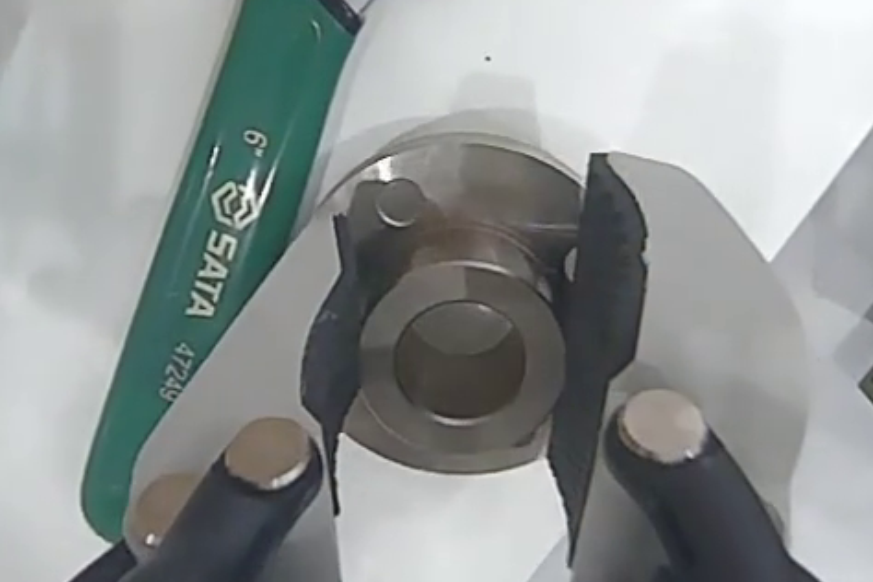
(1) Please work out how wide the small steel flanged bushing at (x=463, y=227) is.
Solution: 25 millimetres
(2) What's the biggest dimension of the small steel flanged bushing at (x=463, y=227)?
Solution: 49 millimetres
(3) Can you tell how far the small steel flanged bushing at (x=463, y=227) is from the camera?
Solution: 123 millimetres
